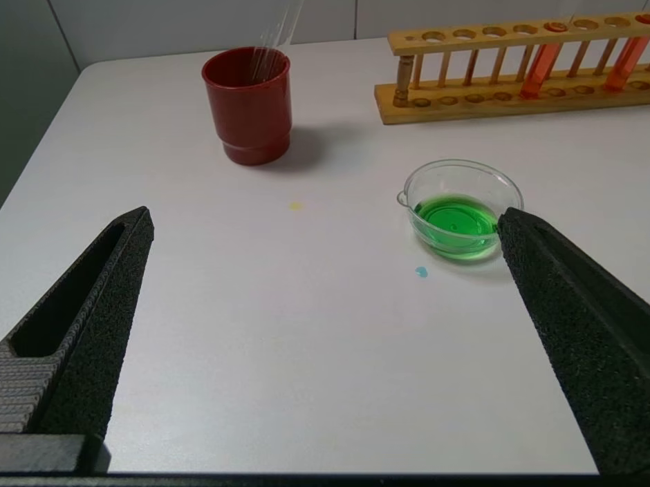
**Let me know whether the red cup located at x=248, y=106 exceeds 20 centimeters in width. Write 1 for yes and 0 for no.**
0

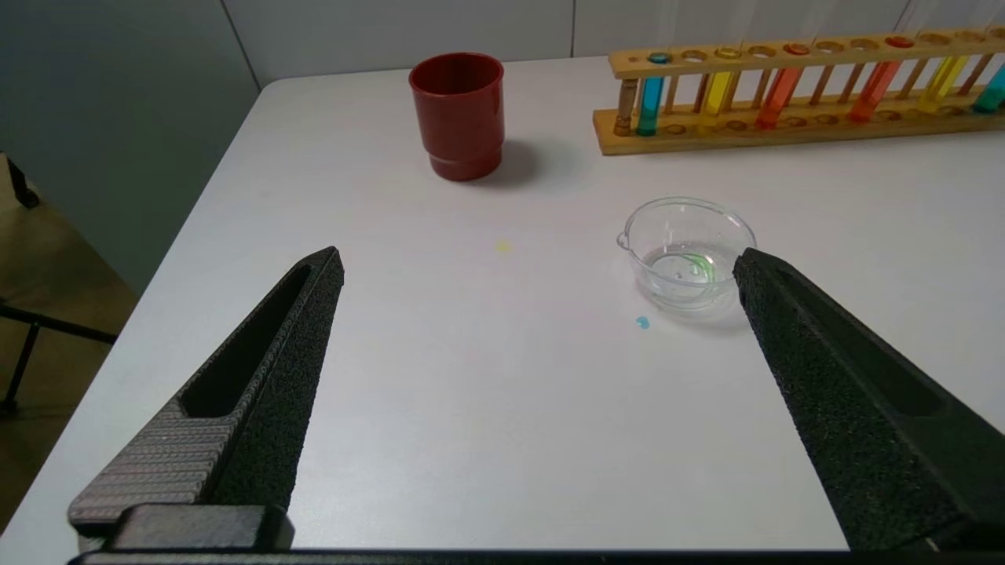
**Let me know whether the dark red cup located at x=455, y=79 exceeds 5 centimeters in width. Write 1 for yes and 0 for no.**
1

